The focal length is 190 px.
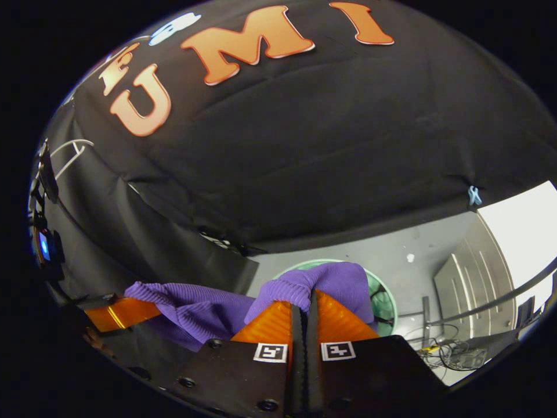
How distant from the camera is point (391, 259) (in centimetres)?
94.5

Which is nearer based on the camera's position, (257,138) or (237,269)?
(257,138)

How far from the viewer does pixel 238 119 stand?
55.3 cm

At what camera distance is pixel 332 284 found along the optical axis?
0.140 meters

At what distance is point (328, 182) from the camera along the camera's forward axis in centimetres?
74.7

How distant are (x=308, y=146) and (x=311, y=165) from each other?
0.095m

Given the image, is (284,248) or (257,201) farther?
(284,248)

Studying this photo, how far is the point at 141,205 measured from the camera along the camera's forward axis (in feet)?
2.523

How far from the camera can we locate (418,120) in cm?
47.7

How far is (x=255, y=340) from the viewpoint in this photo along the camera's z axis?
7.4 cm

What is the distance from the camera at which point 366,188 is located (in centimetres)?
75.9

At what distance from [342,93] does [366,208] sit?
626 millimetres

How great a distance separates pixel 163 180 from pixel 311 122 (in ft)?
2.286

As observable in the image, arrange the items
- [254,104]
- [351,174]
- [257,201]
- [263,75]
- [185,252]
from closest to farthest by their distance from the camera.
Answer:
1. [263,75]
2. [254,104]
3. [351,174]
4. [257,201]
5. [185,252]

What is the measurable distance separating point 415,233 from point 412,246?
0.330 feet

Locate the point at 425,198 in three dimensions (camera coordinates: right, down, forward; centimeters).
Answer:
(77.9, -6.9, 77.2)

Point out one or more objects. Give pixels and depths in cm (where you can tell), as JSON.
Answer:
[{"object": "cloth", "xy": [304, 287], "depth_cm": 12.2}, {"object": "hamper", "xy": [383, 296]}]

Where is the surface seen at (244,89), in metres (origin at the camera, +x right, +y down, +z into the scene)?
(-0.121, -0.428, 0.473)
